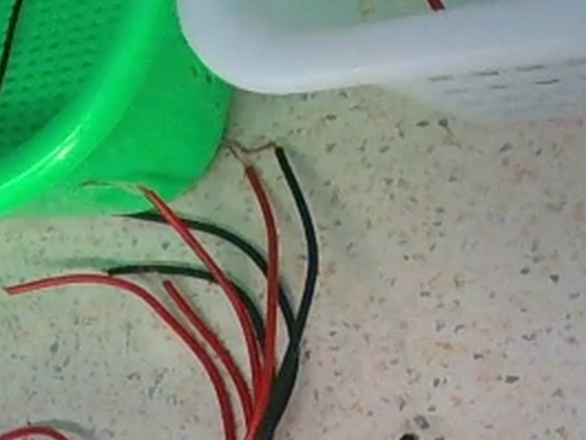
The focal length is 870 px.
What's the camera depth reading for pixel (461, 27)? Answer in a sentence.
The camera sees pixel (461, 27) at a depth of 17.8 centimeters.
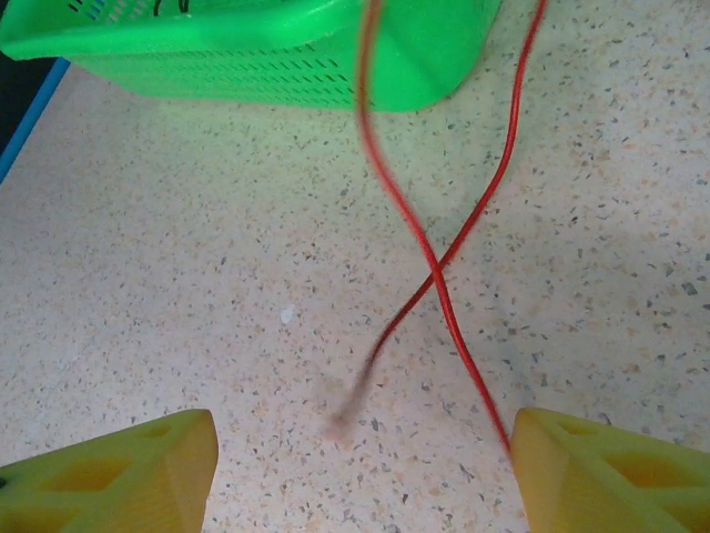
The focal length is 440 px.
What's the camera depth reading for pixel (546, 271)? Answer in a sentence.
The camera sees pixel (546, 271) at a depth of 16.7 centimeters.
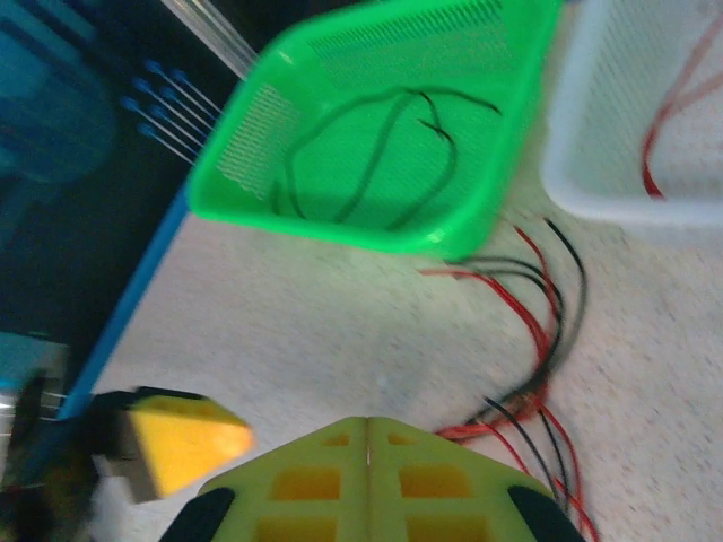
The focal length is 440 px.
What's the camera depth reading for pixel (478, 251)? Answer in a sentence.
The camera sees pixel (478, 251) at a depth of 37.6 centimeters.
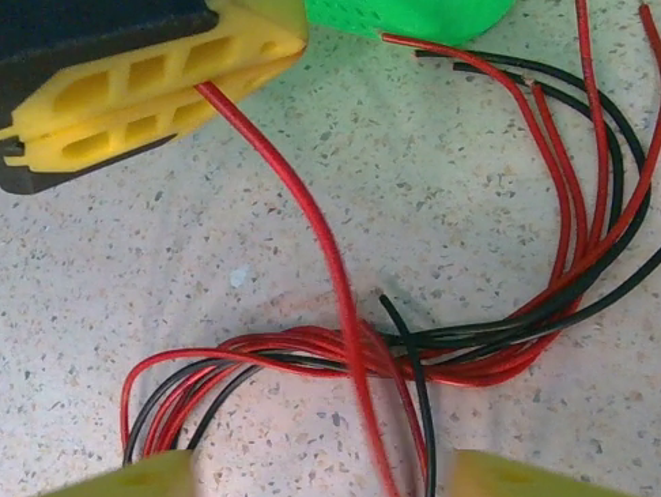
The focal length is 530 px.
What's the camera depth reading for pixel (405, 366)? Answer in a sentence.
The camera sees pixel (405, 366) at a depth of 18.4 centimeters.
